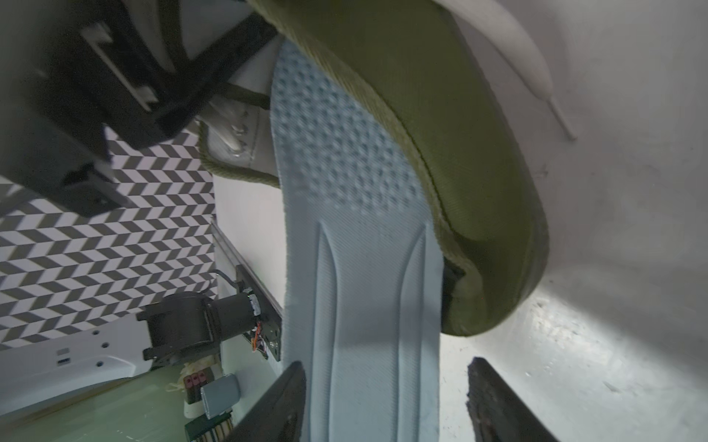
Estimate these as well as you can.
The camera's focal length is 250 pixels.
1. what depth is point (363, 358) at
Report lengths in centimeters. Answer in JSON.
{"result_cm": 10.2}
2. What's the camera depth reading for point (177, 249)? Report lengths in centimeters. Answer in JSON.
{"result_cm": 61.1}
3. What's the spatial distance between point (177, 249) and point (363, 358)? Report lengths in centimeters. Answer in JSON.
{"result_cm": 68.3}
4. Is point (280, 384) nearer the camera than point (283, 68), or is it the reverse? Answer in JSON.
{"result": "point (280, 384)"}
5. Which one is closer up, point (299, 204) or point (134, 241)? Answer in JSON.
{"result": "point (299, 204)"}
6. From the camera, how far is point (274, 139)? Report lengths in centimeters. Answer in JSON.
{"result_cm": 10.2}
